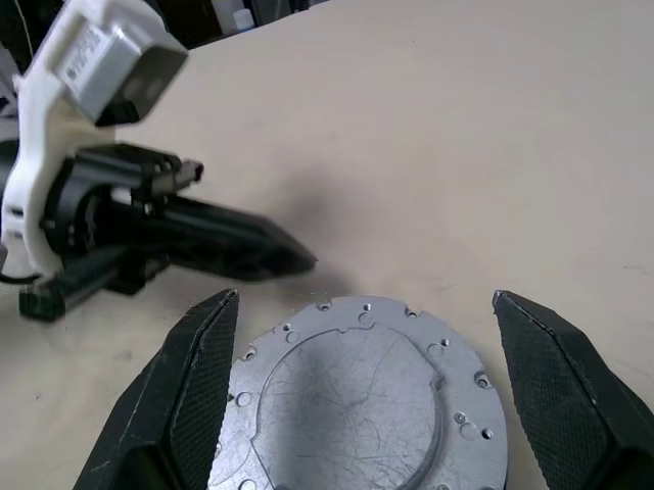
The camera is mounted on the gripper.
distance camera the round grey lid at (358, 392)
[a] 69 mm
[b] 44 mm
[c] 109 mm
[c]
Is point (246, 383) nearer the camera than point (532, 376), or is it the reverse?
[a] point (532, 376)
[b] point (246, 383)
[a]
How much distance lies between the round grey lid at (358, 392) and point (82, 358), point to point?
[a] 84 mm
[b] 169 mm
[b]
Depth estimate for point (419, 389), please.
[a] 30 mm
[b] 106 mm
[c] 56 mm
[b]
depth from camera for point (122, 288)
[a] 314 mm
[b] 164 mm
[b]
From the camera's point of view, is point (516, 378) or point (82, 358) farther away?
[a] point (516, 378)
[b] point (82, 358)
[b]
How far into the scene is point (266, 335), counting from the camera?
[a] 126 mm
[b] 59 mm
[a]
